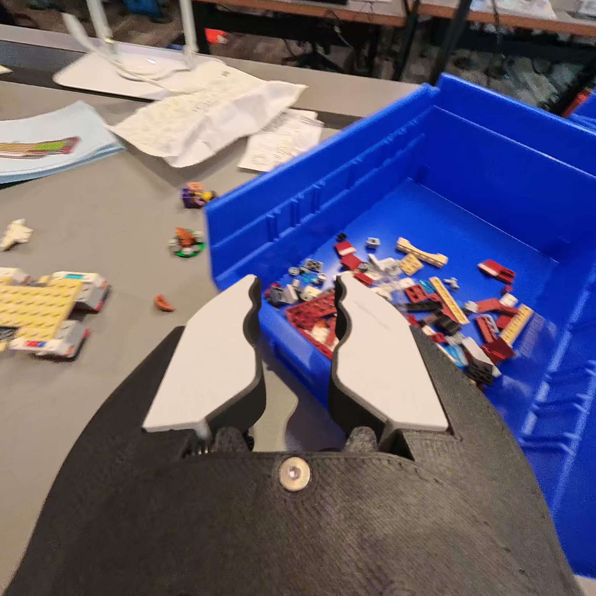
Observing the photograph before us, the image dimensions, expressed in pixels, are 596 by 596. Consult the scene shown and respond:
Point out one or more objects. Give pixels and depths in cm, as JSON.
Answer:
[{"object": "purple small build", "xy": [195, 195], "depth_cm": 27.6}, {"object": "blue bin", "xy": [292, 203], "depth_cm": 18.8}, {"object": "booklet", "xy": [41, 143], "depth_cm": 31.5}, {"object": "green round build", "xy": [187, 243], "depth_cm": 24.8}, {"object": "dark red plate", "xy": [312, 310], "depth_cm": 21.4}]

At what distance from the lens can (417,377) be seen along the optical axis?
74mm

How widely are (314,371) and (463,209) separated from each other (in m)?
0.280

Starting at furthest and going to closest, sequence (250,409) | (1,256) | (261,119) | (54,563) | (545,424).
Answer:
1. (261,119)
2. (1,256)
3. (545,424)
4. (250,409)
5. (54,563)

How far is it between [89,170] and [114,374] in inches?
10.16

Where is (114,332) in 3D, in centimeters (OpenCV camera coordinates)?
(-14.7, 2.8, 21.1)

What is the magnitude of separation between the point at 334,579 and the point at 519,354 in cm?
22.9

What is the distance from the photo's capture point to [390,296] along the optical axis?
22.3 cm

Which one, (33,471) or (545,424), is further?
(33,471)

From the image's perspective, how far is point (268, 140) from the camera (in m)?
0.340

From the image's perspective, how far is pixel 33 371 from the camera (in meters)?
0.194

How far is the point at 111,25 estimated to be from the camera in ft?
8.647

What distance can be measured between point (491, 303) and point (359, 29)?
63.27 inches

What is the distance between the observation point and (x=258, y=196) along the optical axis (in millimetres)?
160

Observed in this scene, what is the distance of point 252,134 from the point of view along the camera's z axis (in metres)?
0.343

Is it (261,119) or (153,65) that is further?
(153,65)

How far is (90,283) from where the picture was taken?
20.7 centimetres

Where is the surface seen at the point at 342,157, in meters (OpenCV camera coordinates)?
(0.035, -0.109, 0.199)
